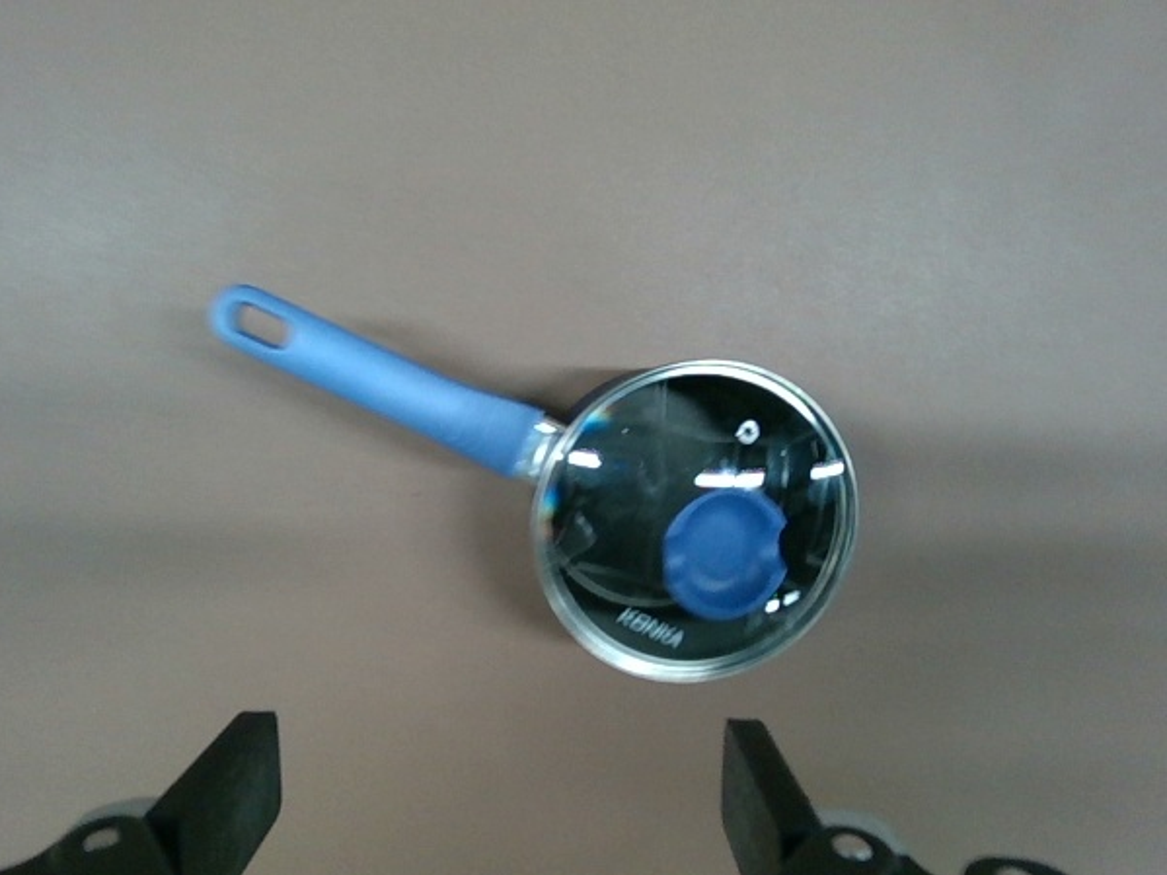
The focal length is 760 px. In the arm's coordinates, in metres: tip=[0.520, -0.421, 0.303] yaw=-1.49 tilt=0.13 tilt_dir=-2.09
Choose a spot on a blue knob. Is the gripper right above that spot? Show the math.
Blue knob: at (721, 554)
Where the gripper would land: (481, 500)
Gap right in the picture ≈ 0.108 m
Gap up in the picture ≈ -0.005 m
Picture right, in the arm's axes = (cos(yaw), sin(yaw)) = (cos(-1.49), sin(-1.49)) = (0.081, -0.997)
Picture up, in the arm's axes = (-sin(yaw), cos(yaw)) = (0.997, 0.081)
Move = gap right * picture right + gap up * picture up = 0.108 * (0.081, -0.997) + (-0.005) * (0.997, 0.081) = (0.004, -0.108) m
Target = tip + move = (0.520, -0.421) + (0.004, -0.108) = (0.524, -0.529) m
Distance to move = sqrt(0.004^2 + (-0.108)^2) = 0.108 m
Lined up (within 0.02 m)? 0.108 >= 0.02, so no
